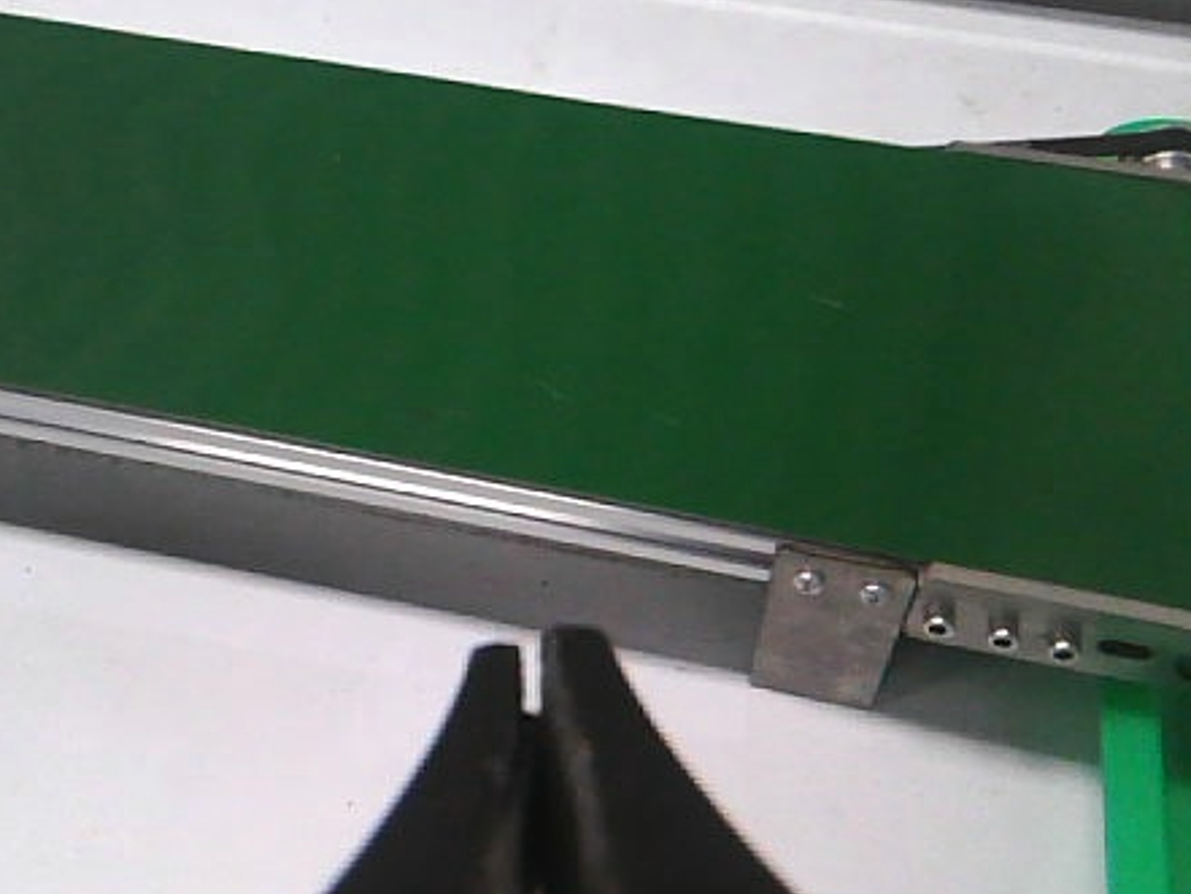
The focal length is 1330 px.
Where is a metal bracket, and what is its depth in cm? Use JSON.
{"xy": [838, 603], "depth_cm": 32.3}
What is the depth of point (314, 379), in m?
0.347
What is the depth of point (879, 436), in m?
0.335
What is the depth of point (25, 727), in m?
0.359
